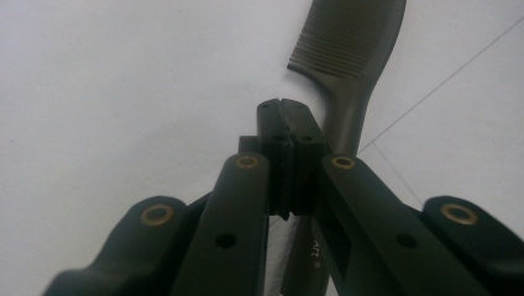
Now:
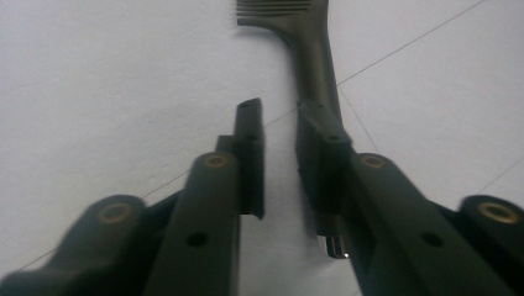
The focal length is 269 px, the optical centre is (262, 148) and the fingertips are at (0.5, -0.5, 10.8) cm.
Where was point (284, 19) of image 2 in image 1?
[331, 78]
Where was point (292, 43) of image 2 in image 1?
[330, 102]
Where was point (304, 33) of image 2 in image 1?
[342, 96]
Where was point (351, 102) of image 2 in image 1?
[388, 158]
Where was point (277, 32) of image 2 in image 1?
[322, 88]
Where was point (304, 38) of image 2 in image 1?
[342, 101]
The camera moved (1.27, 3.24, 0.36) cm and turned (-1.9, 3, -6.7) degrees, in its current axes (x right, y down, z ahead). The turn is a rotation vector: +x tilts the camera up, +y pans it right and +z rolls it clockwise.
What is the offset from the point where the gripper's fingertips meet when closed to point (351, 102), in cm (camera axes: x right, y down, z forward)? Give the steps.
Same point in image 1: (388, 158)
Lens distortion: small
Corrected for the turn = (388, 158) rotated by (1.9, -3, 6.7) degrees = (370, 162)
Parallax in y = 162 - 102 = 60 px
Pixels from centre = 162 - 148 = 14 px
Depth = (focal length · move down - pixels from centre · move ahead) / parallax = (269 · 3.24 - 14 · 0.36) / 60 = (871.56 - 5.04) / 60 = 866.52 / 60 = 14.4 cm
Right of the camera = (x - centre x) · depth / focal length = (351 - 262) · 14.4 / 269 = 4.8 cm
Down from the camera = (y - centre y) · depth / focal length = (102 - 148) · 14.4 / 269 = -2.5 cm
Offset = (right, down, depth) - fingertips = (4.8, -2.5, 14.4) - (0.5, -0.5, 10.8) = (4.3, -2.0, 3.6) cm
Between the fingers? no
